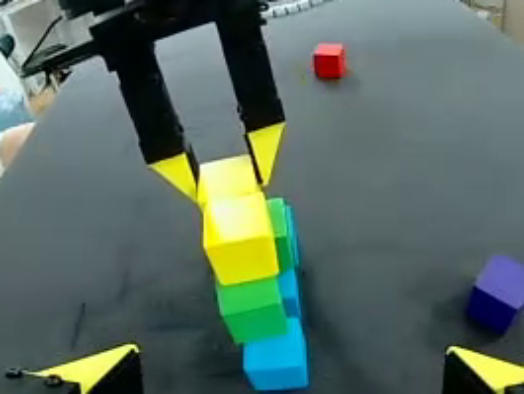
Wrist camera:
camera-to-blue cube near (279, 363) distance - 7.9 in.
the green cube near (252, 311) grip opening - 1.2 in.
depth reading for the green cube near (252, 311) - 7.6 in.
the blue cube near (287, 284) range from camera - 8.8 in.
